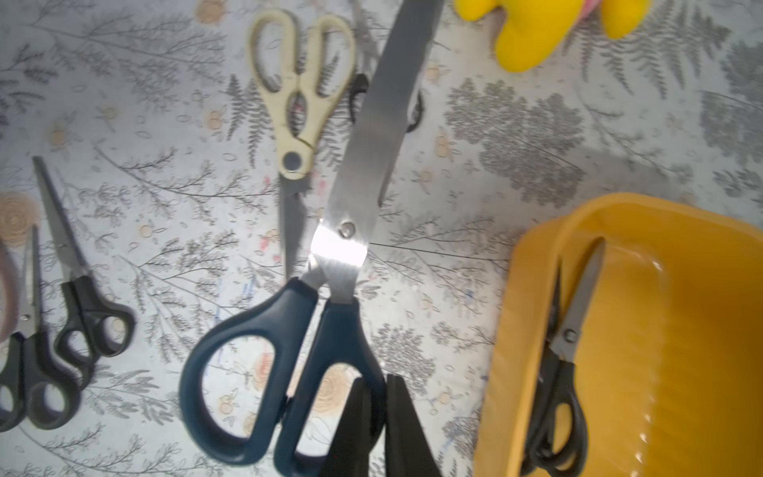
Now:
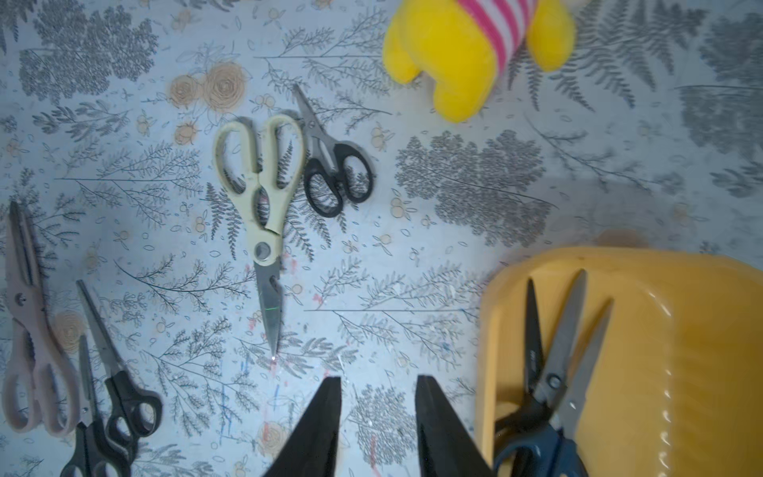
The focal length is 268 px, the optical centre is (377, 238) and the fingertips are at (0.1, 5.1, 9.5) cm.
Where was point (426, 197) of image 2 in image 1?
[471, 142]
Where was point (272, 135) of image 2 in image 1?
[320, 37]
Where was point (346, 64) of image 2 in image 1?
out of view
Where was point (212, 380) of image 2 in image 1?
[205, 300]
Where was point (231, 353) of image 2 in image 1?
[234, 273]
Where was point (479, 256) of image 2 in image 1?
[514, 210]
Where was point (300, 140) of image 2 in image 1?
[350, 51]
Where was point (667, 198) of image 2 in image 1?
[678, 186]
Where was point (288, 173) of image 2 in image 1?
[331, 85]
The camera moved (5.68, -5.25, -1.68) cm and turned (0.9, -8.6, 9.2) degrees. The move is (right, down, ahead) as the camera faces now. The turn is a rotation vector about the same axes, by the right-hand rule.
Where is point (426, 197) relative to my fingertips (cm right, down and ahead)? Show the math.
Match in image 1: (471, 142)
Lens distortion: small
With the camera's turn undone = (471, 142) rotated by (-0.9, 8.6, -9.2) degrees = (500, 123)
Disparity in x = 500 - 426 = 74 px
Pixels from centre = 500 - 377 = 123 px
Depth = (focal length * move right - pixels from centre * move ahead) / disparity = (268 * 5.68 - 123 * (-1.68)) / 74 = (1522.24 - (-206.64)) / 74 = 1728.88 / 74 = 23.4 cm
Right of the camera ~ 4.3 cm
Down from the camera ~ -3.3 cm
Offset = (right, down, depth) - fingertips = (4.3, -3.3, 23.4) - (0.1, 5.1, 9.5) = (4.2, -8.4, 13.9) cm
Between the fingers? no
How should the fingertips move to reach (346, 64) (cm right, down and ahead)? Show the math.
Match in image 1: out of view, so can't triangulate
Depth by eye ~ 23.7 cm
Right of the camera ~ -2.7 cm
Down from the camera ~ -14.3 cm
Offset = (right, down, depth) - fingertips = (-2.7, -14.3, 23.7) - (0.1, 5.1, 9.5) = (-2.8, -19.4, 14.2) cm
Between the fingers? no
